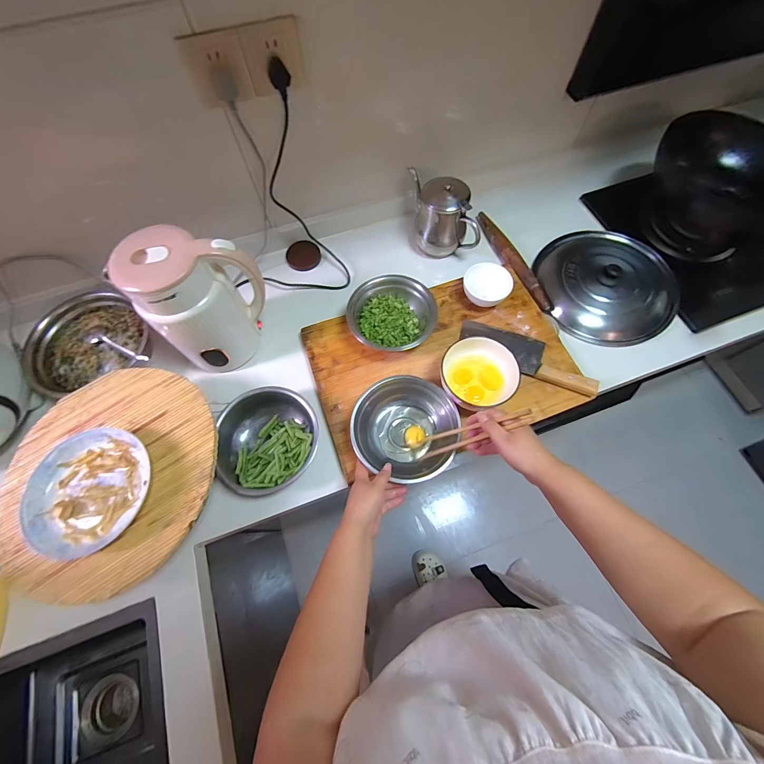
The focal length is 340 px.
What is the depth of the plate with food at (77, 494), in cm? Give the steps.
Edges: (84, 430), (84, 557)
Actual size: about 19.1 cm
Size in pixels = 557 - 430 = 127 px
Depth = focal length * actual size / size in pixels = 340 * 19.1 / 127 = 51.1 cm
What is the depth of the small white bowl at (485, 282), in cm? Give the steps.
Edges: (462, 284), (514, 284)
Actual size: about 10.8 cm
Size in pixels = 514 - 462 = 52 px
Depth = focal length * actual size / size in pixels = 340 * 10.8 / 52 = 70.6 cm
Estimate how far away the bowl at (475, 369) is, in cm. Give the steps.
Edges: (440, 373), (520, 373)
Actual size: about 15.0 cm
Size in pixels = 520 - 440 = 80 px
Depth = focal length * actual size / size in pixels = 340 * 15.0 / 80 = 63.8 cm
